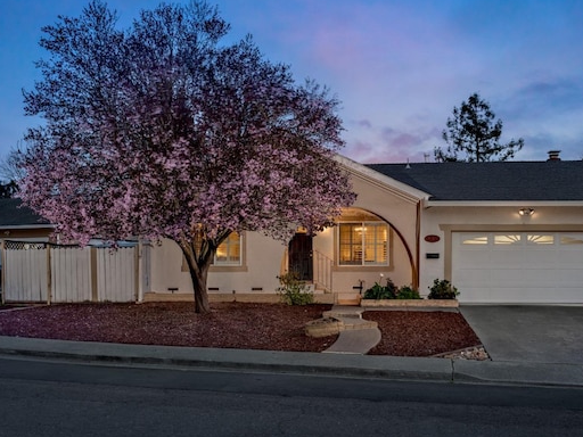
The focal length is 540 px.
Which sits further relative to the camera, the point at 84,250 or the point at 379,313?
the point at 84,250

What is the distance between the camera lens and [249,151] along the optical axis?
11.1m

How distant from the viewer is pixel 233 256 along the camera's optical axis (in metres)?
16.4

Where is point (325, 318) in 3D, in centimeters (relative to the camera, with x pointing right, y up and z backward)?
(73, -215, -1158)

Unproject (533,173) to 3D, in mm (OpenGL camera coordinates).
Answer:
(7651, 1423, -16789)

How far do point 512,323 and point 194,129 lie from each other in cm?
835

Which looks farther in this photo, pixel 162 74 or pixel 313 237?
pixel 313 237

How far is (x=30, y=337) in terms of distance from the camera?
1130cm

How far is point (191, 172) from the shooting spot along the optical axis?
35.8 ft

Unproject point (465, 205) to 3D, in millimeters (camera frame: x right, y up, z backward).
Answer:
(4745, 358, -14561)

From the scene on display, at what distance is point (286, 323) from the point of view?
1232 cm

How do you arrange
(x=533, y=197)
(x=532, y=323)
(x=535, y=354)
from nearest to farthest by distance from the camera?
(x=535, y=354) → (x=532, y=323) → (x=533, y=197)

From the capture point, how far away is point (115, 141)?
10949mm

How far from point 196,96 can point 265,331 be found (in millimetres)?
5124

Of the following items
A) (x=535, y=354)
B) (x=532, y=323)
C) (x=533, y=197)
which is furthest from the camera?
(x=533, y=197)

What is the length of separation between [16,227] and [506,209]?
20381 millimetres

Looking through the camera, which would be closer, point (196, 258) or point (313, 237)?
point (196, 258)

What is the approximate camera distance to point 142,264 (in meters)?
16.2

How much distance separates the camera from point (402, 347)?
9994 millimetres

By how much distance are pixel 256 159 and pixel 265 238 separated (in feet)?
17.5

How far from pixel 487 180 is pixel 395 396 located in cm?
1091

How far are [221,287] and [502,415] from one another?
432 inches

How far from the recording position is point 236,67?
1120 cm
